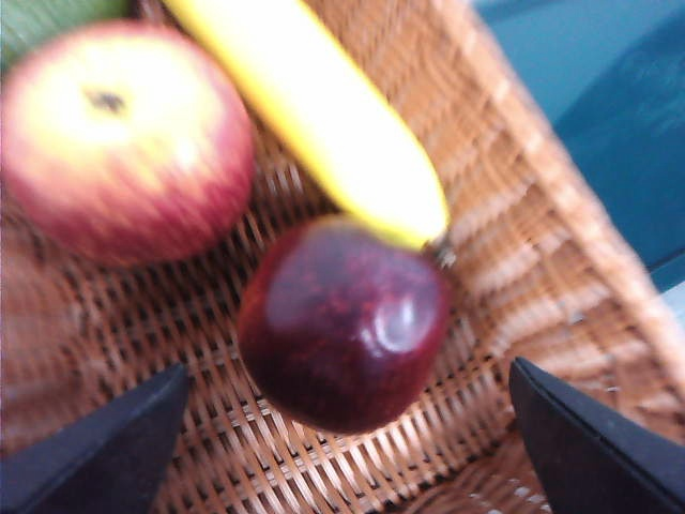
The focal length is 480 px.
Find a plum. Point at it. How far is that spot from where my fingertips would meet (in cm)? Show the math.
Where the fingertips would meet: pixel (354, 374), depth ≈ 12.3 cm
Plum: pixel (343, 322), depth ≈ 12.4 cm
Forward = object depth − fingertip depth = 12.4 − 12.3 = 0.1 cm
Right of the fingertips ≈ -0.3 cm
Down from the fingertips ≈ -1.3 cm
Straight-line distance = √(forward² + right² + down²) = √(0.1² + (-0.3)² + (-1.3)²) = 1.3 cm
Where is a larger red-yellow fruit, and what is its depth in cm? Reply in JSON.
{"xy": [123, 138], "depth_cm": 12.5}
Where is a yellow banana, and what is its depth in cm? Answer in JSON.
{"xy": [320, 119], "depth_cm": 16.1}
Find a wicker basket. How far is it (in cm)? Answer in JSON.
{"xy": [534, 215], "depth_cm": 15.6}
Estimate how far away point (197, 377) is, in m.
0.173
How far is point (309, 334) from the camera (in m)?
0.124
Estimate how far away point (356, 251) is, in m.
0.132
